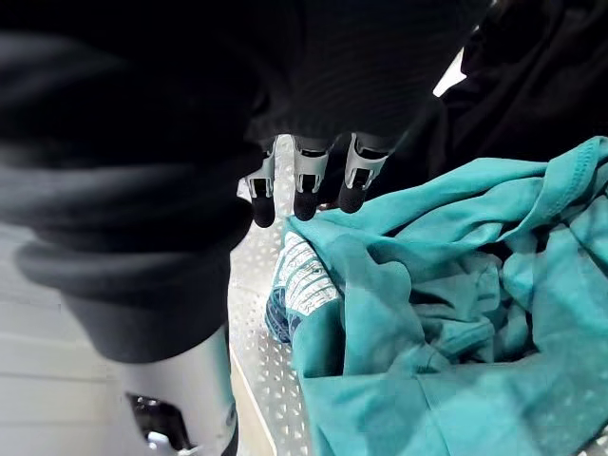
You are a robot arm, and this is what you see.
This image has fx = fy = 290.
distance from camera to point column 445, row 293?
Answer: Roughly 0.194 m from the viewpoint.
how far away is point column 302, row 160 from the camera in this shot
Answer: The camera is 0.145 m from point column 302, row 160.
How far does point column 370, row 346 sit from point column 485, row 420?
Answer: Close to 0.062 m.
